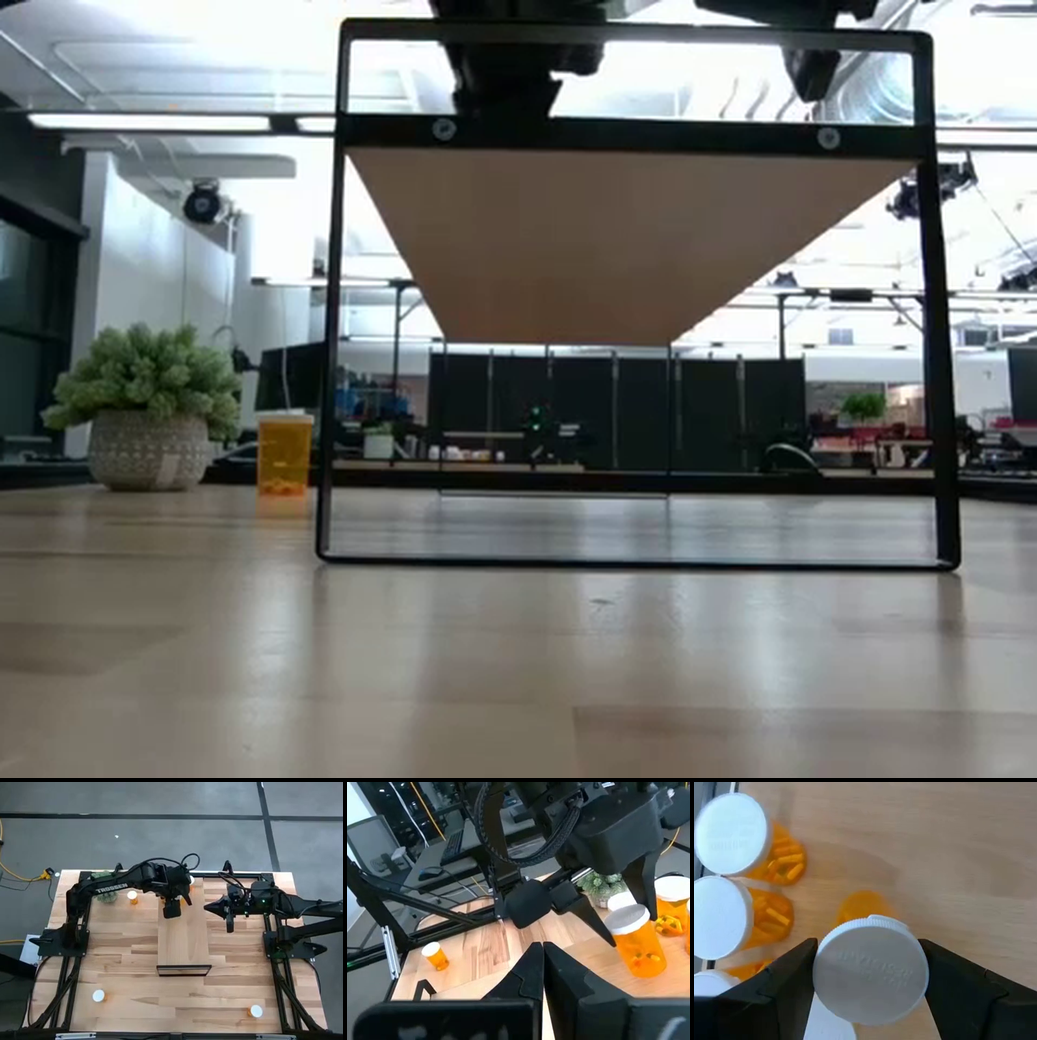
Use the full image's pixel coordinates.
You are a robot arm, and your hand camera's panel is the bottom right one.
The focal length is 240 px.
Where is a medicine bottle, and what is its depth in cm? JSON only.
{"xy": [869, 967], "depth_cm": 8.9}
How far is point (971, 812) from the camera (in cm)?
15.4
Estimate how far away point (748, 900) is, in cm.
12.2
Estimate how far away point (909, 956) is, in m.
0.088
